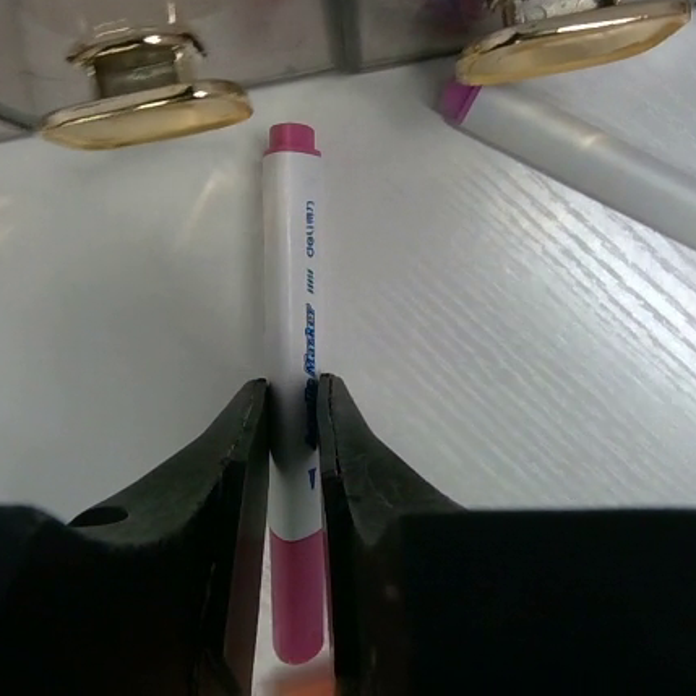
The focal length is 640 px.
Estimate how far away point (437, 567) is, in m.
0.032
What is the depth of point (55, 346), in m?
0.163
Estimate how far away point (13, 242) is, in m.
0.162
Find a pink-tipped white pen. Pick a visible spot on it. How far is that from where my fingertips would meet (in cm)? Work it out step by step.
Where the fingertips would meet: pixel (295, 394), depth ≈ 14.9 cm
Pink-tipped white pen: pixel (294, 273), depth ≈ 13.8 cm
Forward = object depth - fingertip depth = 13.8 - 14.9 = -1.1 cm
Right of the fingertips ≈ 0.0 cm
Down from the fingertips ≈ -2.7 cm
Distance = √(forward² + right² + down²) = √((-1.1)² + 0.0² + (-2.7)²) = 2.9 cm
